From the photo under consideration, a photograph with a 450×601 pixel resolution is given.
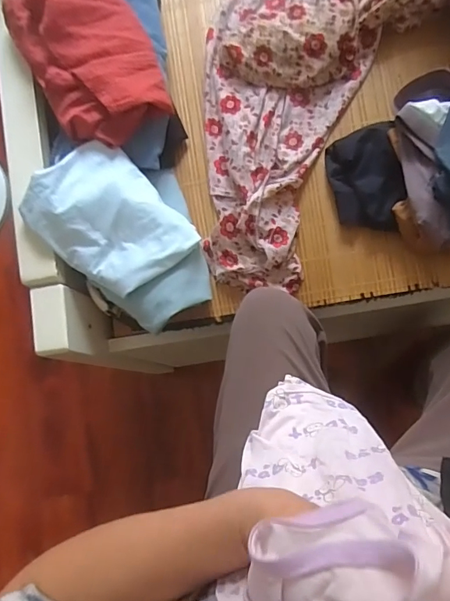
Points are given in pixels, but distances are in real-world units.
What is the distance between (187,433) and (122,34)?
86.6cm

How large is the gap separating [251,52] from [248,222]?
0.251 metres

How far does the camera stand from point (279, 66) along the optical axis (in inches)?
27.73

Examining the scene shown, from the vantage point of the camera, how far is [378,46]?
0.720 meters

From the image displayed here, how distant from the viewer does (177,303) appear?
639 millimetres

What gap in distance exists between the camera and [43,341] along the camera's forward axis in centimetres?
64.8

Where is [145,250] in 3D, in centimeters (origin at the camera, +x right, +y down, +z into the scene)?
(-10.6, -6.2, 64.9)

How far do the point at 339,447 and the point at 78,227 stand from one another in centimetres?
46.3

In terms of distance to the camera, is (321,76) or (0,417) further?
(0,417)

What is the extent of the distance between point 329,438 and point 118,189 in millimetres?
442

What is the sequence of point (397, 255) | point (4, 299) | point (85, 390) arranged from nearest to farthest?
1. point (397, 255)
2. point (85, 390)
3. point (4, 299)

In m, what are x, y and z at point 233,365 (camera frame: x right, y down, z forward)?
(0.015, 0.090, 0.570)

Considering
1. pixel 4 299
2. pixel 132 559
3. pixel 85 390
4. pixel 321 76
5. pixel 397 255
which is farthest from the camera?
pixel 4 299

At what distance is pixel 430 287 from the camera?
61.8 cm

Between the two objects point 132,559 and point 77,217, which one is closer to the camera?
point 132,559

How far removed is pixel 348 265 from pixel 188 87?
15.05 inches

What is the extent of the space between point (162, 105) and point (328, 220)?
285 millimetres

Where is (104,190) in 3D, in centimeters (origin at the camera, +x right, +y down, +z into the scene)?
(-15.7, -14.1, 65.2)

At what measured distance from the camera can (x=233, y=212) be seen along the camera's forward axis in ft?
2.192

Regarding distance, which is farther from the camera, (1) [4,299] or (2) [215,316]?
(1) [4,299]

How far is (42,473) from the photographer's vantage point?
109.9 cm

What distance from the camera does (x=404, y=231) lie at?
617 millimetres

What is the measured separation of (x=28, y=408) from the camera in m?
1.147
